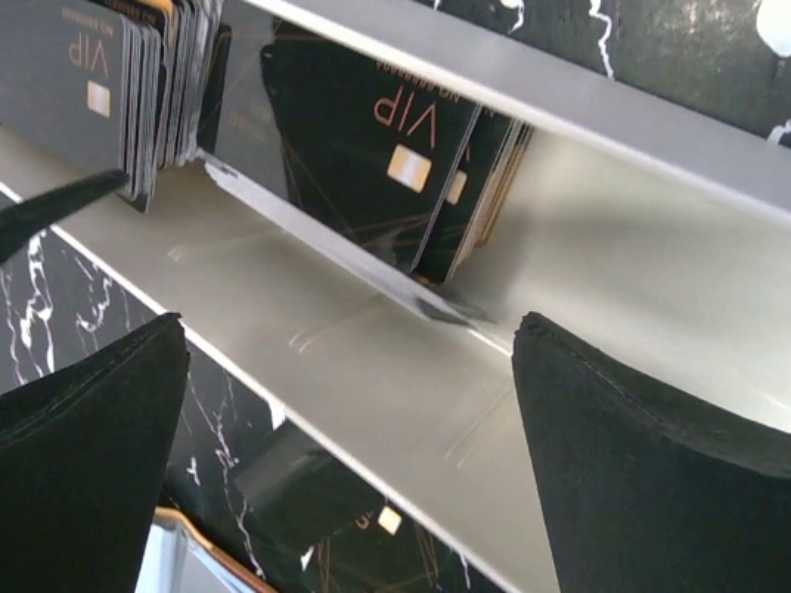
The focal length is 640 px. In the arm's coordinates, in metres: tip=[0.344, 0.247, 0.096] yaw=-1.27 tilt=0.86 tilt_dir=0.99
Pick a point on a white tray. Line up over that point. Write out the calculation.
White tray: pixel (771, 282)
Going straight down, the gripper lands at: (419, 290)
Error right in the picture ≈ 0.079 m
Error up in the picture ≈ 0.004 m
Picture right, in the arm's axes = (cos(yaw), sin(yaw)) = (cos(-1.27), sin(-1.27)) = (0.296, -0.955)
Picture up, in the arm's axes = (-sin(yaw), cos(yaw)) = (0.955, 0.296)
Move = error right * picture right + error up * picture up = 0.079 * (0.296, -0.955) + 0.004 * (0.955, 0.296) = (0.027, -0.074) m
Target = tip + move = (0.344, 0.247) + (0.027, -0.074) = (0.371, 0.173) m
Length of the move = sqrt(0.027^2 + (-0.074)^2) = 0.079 m
Lined up to begin with (within 0.02 m)? 0.079 >= 0.02, so no
